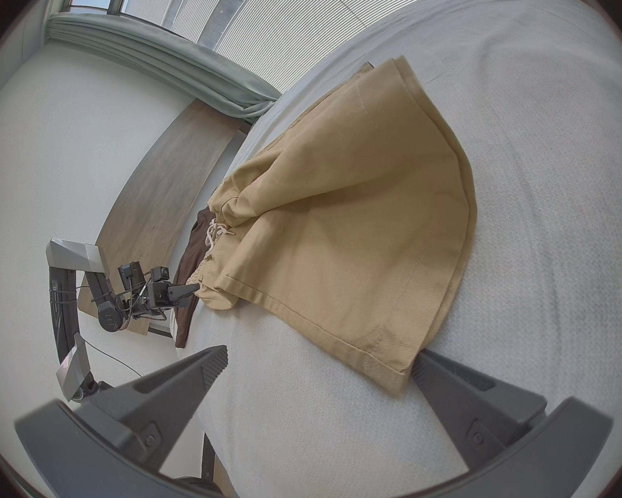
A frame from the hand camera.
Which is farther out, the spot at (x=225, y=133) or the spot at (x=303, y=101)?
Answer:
spot at (x=225, y=133)
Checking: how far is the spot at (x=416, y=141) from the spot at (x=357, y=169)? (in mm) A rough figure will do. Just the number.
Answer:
40
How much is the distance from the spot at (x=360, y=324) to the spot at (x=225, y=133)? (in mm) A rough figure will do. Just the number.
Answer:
1415
